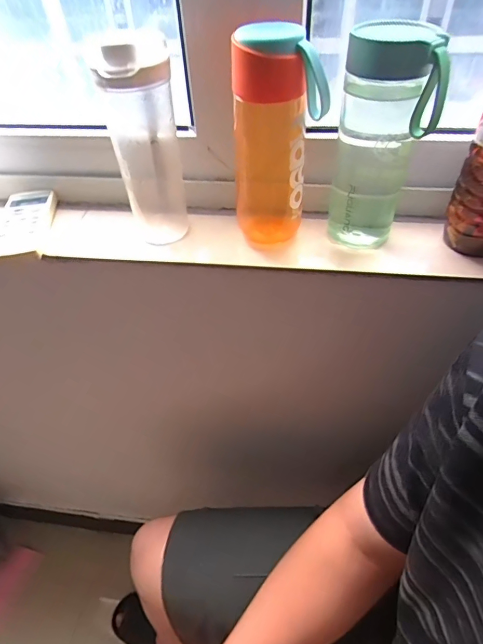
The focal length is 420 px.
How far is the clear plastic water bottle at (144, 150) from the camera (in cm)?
41.9
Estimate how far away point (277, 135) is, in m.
0.366
